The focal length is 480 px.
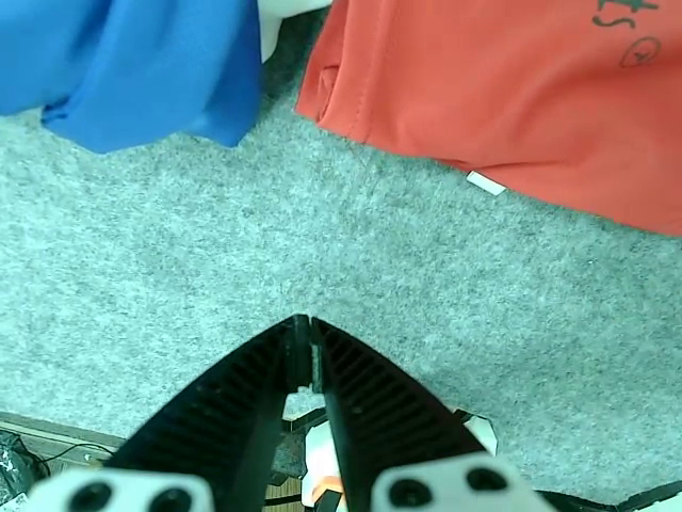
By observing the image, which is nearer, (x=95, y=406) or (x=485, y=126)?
(x=485, y=126)

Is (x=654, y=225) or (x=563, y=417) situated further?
(x=563, y=417)

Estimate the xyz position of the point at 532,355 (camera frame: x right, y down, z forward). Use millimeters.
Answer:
(102, 52, 242)

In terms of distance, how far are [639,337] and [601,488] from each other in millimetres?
125

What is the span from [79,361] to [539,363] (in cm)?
22.7

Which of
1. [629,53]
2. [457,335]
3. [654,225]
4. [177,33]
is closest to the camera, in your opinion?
[177,33]

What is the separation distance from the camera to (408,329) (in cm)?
23.0

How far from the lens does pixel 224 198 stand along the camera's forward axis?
7.61 inches

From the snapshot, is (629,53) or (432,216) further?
(432,216)

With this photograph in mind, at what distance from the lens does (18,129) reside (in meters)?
0.176

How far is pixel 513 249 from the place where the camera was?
0.210 metres

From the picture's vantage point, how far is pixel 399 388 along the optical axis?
10.2 cm

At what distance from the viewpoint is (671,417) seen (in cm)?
27.4

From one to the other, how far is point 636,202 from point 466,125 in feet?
0.232

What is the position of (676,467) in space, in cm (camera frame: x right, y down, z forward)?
(21.6, 13.5, 29.9)

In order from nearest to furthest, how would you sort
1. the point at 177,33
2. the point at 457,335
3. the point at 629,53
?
the point at 177,33 < the point at 629,53 < the point at 457,335

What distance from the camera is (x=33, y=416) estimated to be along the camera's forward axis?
10.03 inches

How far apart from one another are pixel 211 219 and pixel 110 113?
8.9 centimetres

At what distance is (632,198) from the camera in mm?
172

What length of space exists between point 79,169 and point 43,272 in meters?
0.054

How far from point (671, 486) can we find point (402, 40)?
0.335m

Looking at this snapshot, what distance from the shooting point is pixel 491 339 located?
235 millimetres

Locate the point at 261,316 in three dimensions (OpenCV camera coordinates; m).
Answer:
(-0.031, 0.030, 0.225)
